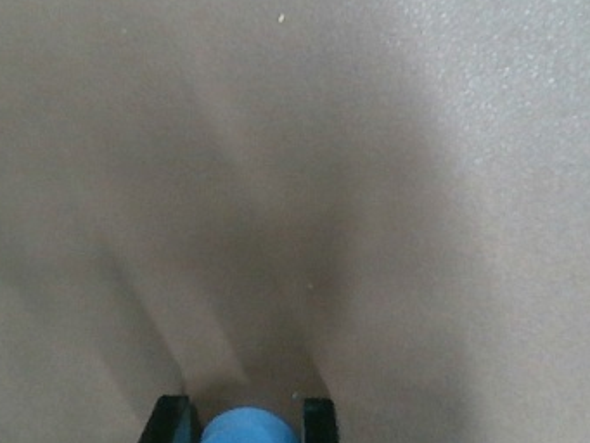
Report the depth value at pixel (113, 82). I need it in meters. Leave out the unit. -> 0.145
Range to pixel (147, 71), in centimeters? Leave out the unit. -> 14.4
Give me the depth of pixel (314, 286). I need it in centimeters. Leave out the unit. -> 15.2
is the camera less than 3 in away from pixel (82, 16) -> no
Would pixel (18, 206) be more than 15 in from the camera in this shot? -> no
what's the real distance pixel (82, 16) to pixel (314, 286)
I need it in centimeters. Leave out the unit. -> 7.8
